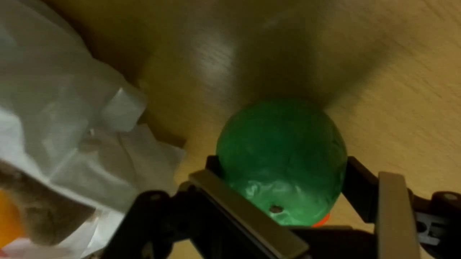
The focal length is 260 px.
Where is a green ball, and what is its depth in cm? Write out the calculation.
Position in the image: (280, 151)
Edge pixels: (232, 116), (338, 196)
Apparent span = √((338 - 232)² + (196 - 116)²) = 133 px
Real span ≈ 7.0 cm
Distance = focal length × real span / apparent span = 260 × 7.0 / 133 = 13.7 cm
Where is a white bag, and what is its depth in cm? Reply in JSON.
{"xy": [58, 90], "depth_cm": 12.3}
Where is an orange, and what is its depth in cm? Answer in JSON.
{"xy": [9, 219], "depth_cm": 19.4}
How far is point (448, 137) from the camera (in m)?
0.204
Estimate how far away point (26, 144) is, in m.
0.111
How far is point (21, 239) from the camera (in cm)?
23.3
